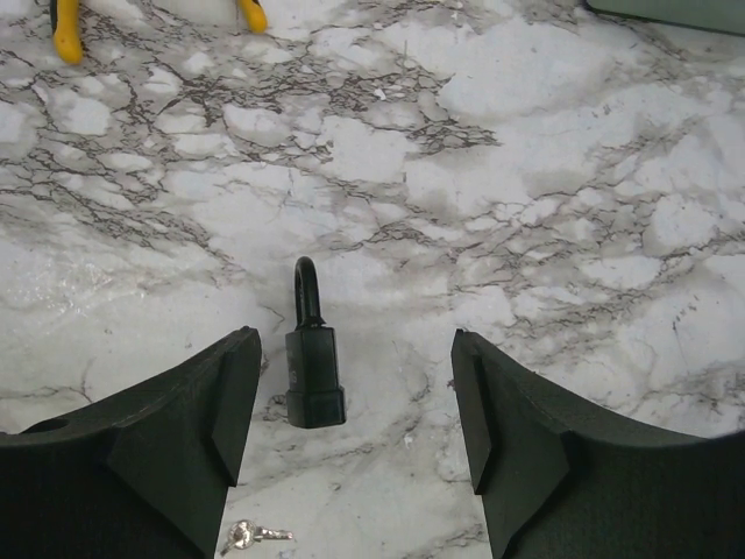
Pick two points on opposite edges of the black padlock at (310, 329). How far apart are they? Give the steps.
Physical size ≈ 8.9 cm
Endpoints: (305, 256), (317, 428)
Apparent size = √((317 - 305)² + (428 - 256)²) = 172 px
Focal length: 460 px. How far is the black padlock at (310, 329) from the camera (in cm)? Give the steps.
Distance = focal length × physical size / apparent size = 460 × 8.9 / 172 = 23.8 cm
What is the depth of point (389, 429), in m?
0.28
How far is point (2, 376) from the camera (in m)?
0.23
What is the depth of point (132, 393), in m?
0.09
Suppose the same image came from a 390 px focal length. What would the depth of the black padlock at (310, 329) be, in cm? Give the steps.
Distance = focal length × physical size / apparent size = 390 × 8.9 / 172 = 20.2 cm
